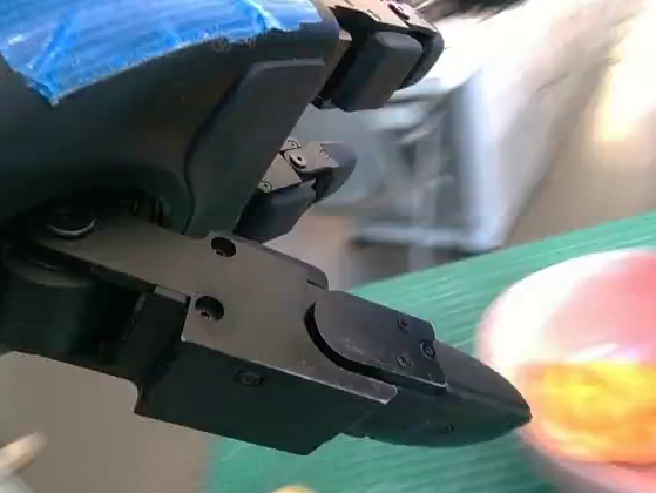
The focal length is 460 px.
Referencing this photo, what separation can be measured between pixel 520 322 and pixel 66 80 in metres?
0.323

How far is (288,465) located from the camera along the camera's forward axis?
0.367m

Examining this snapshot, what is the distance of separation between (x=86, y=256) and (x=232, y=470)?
0.371 metres

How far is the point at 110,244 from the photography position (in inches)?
2.44

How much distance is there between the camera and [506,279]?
0.489m

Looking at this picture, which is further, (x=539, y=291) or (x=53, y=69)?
(x=539, y=291)

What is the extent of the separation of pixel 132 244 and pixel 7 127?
21 mm

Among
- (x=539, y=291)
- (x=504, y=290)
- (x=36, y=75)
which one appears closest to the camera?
(x=36, y=75)

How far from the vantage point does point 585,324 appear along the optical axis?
33.2cm

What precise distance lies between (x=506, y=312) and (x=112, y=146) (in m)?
0.310

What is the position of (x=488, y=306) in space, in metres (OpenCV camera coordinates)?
(0.160, 0.061, 0.462)

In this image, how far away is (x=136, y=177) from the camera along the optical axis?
0.208ft

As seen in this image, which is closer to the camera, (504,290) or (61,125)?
(61,125)

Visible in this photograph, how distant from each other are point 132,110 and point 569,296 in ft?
1.128

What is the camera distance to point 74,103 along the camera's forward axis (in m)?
0.051

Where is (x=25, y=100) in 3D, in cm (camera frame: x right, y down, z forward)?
(-3.3, -1.6, 4.9)

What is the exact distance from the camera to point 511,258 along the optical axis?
51.8 cm

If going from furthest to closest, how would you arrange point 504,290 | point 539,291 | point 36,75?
point 504,290 > point 539,291 > point 36,75

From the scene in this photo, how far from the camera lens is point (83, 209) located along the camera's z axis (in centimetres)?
6.2

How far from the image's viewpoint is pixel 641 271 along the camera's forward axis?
32.5 centimetres

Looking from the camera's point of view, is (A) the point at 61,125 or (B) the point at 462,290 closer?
(A) the point at 61,125

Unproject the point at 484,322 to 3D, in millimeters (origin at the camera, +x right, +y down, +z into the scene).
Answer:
(150, 73, 446)
